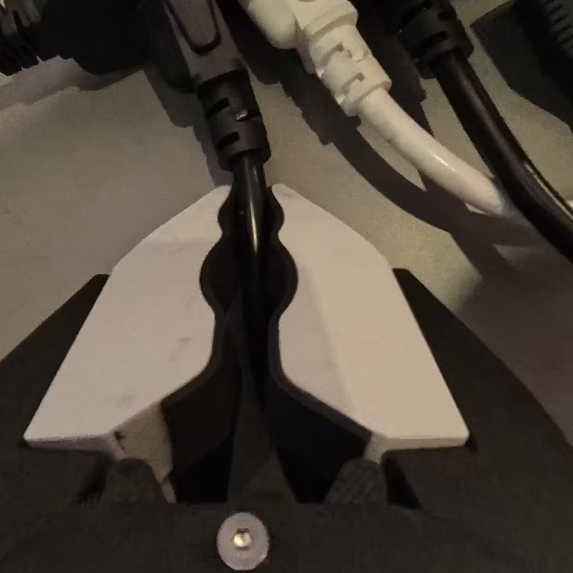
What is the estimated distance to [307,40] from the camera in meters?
0.112

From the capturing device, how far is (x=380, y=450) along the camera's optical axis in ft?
0.223

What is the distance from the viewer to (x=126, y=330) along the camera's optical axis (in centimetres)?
8.2

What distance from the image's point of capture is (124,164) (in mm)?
146

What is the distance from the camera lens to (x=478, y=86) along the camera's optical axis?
11.1 centimetres

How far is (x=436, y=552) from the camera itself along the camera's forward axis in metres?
0.055

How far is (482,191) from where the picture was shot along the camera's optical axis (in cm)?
11.4

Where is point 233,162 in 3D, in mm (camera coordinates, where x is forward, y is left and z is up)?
(117, 15, 35)

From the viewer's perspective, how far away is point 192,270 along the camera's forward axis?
0.095m

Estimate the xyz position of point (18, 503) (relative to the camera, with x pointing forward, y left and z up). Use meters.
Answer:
(0.059, 0.034, -0.026)

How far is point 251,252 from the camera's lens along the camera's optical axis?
117mm

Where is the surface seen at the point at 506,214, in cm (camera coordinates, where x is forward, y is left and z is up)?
(11.7, -5.5, 2.0)
